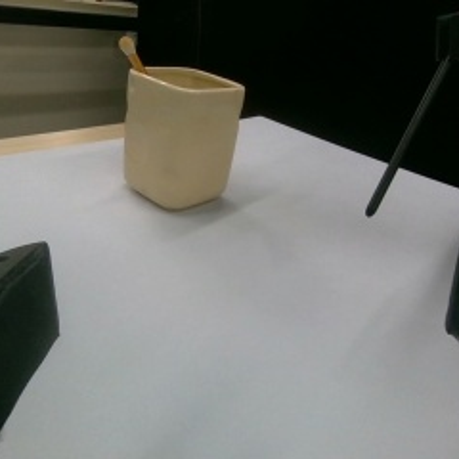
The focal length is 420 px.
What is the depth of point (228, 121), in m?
0.360
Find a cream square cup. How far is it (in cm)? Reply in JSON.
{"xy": [184, 100], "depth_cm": 32.1}
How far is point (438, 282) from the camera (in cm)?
34.6
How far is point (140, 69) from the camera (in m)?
0.349
